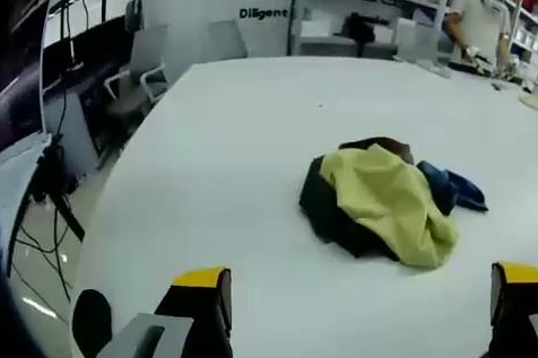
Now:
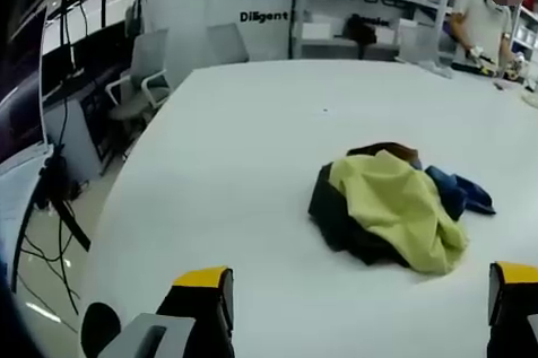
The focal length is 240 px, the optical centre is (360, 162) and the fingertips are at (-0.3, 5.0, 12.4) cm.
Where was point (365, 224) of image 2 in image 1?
[354, 215]
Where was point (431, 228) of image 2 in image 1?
[420, 221]
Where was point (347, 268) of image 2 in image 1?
[338, 261]
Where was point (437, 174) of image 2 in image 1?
[429, 169]
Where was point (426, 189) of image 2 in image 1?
[416, 182]
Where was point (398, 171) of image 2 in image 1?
[389, 164]
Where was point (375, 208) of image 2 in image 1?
[365, 200]
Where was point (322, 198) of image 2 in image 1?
[312, 190]
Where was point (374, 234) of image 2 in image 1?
[362, 226]
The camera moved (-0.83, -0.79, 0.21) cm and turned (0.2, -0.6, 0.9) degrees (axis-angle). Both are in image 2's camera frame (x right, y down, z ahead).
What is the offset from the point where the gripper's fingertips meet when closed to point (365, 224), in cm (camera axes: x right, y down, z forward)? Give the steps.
Same point in image 1: (354, 215)
Lens distortion: small
Corrected for the turn = (354, 215) rotated by (-0.2, 0.6, -0.9) degrees = (357, 216)
Shift in x = 357 − 365 = -8 px, too small to triangulate
Estimated depth ≈ 26.3 cm
Right of the camera = (x − centre x) × depth ÷ focal length = (365 − 360) × 26.3 ÷ 240 = 0.5 cm
Down from the camera = (y − centre y) × depth ÷ focal length = (224 − 162) × 26.3 ÷ 240 = 6.8 cm
From the fingertips = (right, down, depth) − fingertips = (0.5, 6.8, 26.3) − (-0.3, 5.0, 12.4) = (0.8, 1.8, 13.9) cm
If I closed now, would that point be between the fingertips? no
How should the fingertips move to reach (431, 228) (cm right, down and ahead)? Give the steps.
Same point in image 1: (420, 221)
Lens distortion: small
Corrected for the turn = (420, 221) rotated by (-0.2, 0.6, -0.9) degrees = (424, 221)
Shift in x = 424 − 431 = -7 px, too small to triangulate
Estimated depth ≈ 26.8 cm
Right of the camera ≈ 8.4 cm
Down from the camera ≈ 7.8 cm
From the fingertips = (right, down, depth) − fingertips = (8.4, 7.8, 26.8) − (-0.3, 5.0, 12.4) = (8.7, 2.8, 14.4) cm
If I closed now, would that point be between the fingertips? no
